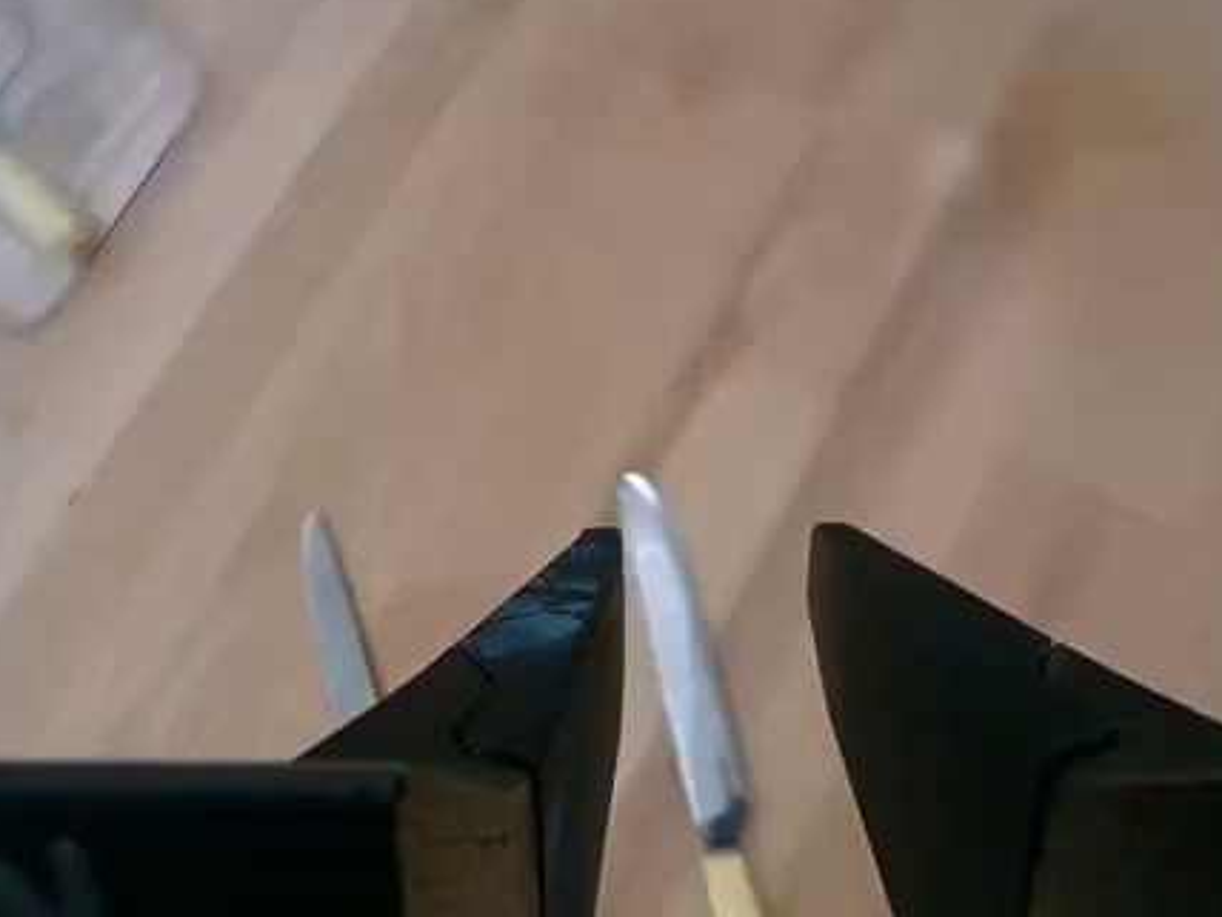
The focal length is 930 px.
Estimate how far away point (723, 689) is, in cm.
25.6
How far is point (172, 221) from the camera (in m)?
0.383
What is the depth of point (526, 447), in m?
0.300
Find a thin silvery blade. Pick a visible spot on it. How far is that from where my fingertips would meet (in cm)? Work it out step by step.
Where the fingertips would meet: at (710, 574), depth ≈ 11.0 cm
Thin silvery blade: at (658, 572), depth ≈ 27.3 cm
Ahead = object depth - fingertip depth = 27.3 - 11.0 = 16.3 cm
Right of the fingertips ≈ 0.0 cm
Down from the fingertips ≈ 2.8 cm
Distance = √(ahead² + right² + down²) = √(16.3² + 0.0² + 2.8²) = 16.5 cm
